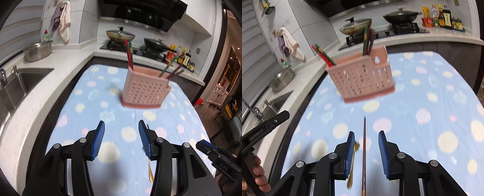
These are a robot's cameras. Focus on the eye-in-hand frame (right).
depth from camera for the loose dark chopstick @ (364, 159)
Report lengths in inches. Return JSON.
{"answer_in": 8.8}
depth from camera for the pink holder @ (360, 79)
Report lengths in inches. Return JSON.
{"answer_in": 12.8}
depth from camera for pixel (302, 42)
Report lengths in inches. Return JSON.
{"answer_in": 28.5}
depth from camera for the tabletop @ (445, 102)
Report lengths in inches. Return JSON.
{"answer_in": 10.0}
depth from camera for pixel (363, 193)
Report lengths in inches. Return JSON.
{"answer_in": 6.3}
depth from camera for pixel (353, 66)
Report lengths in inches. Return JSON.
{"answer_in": 11.6}
